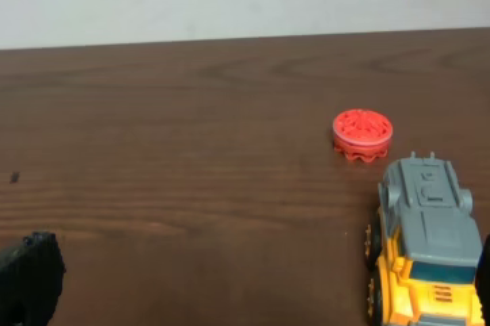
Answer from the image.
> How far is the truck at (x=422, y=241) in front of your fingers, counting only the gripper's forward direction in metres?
Looks like 0.098 meters.
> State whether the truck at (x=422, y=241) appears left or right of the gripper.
Right, I think.
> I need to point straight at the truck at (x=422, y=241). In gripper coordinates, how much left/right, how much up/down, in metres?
Move the gripper 0.082 meters right and 0.090 meters down.
